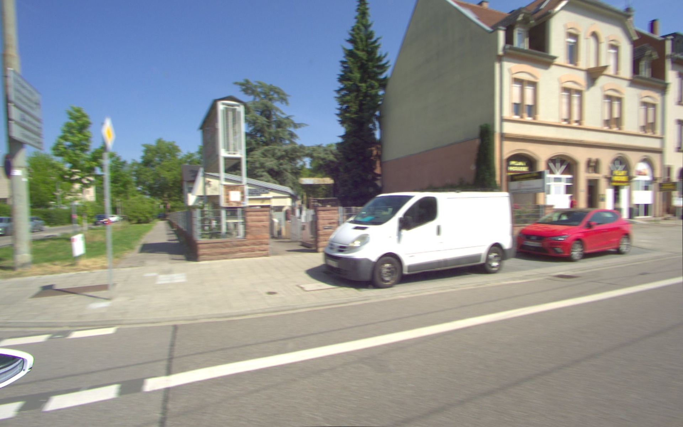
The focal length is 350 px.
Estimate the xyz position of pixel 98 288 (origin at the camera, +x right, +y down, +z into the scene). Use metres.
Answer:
(-4.53, 1.22, 6.50)

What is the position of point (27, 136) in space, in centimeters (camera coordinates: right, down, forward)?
(-763, -194, 846)

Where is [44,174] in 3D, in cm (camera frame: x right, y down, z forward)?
(-5315, -779, 6252)

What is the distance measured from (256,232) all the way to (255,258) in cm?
91

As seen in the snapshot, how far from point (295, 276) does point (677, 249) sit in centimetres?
1337

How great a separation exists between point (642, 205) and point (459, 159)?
47.0 ft

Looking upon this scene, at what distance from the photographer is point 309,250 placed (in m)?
11.4

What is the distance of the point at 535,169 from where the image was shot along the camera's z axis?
2010 centimetres

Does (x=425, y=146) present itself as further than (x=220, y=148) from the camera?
Yes

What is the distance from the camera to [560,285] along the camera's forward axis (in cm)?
711

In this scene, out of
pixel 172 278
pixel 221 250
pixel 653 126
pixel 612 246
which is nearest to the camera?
pixel 172 278

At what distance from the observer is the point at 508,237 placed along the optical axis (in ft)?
28.2

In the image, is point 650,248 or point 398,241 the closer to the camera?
point 398,241

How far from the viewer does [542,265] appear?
9.34 meters

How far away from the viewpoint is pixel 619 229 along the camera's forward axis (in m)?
10.9

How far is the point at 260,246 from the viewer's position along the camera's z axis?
10411mm

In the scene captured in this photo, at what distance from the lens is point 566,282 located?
737cm

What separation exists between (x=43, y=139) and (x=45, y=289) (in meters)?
5.33

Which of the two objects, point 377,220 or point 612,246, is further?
point 612,246

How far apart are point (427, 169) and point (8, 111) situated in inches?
831

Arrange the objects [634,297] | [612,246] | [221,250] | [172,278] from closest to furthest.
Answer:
[634,297], [172,278], [221,250], [612,246]

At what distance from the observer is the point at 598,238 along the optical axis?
34.2 ft

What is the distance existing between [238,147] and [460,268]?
287 inches
